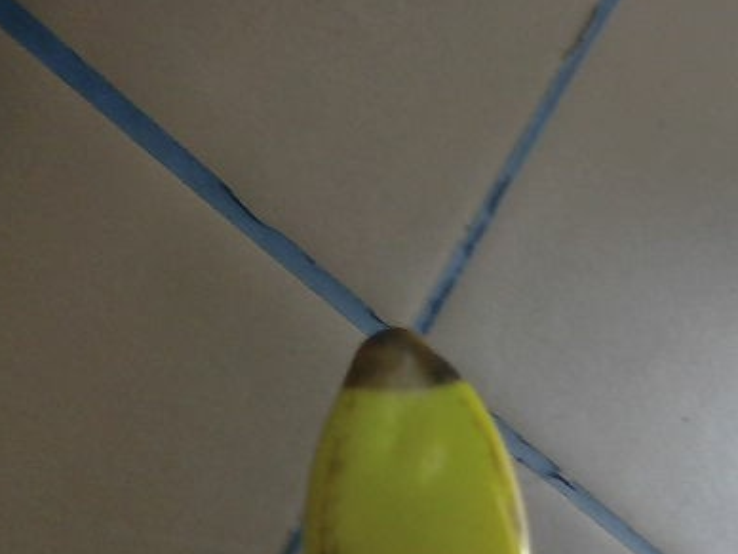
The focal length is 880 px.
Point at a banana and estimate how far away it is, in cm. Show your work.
Location: (415, 537)
Opposite edges: (307, 505), (522, 505)
Span in pixels = 522 - 307 = 215 px
Real span ≈ 4.0 cm
Depth = focal length * real span / span in pixels = 880 * 4.0 / 215 = 16.4 cm
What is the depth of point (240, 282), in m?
0.315
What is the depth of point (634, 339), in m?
0.398
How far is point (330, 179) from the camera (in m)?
0.330
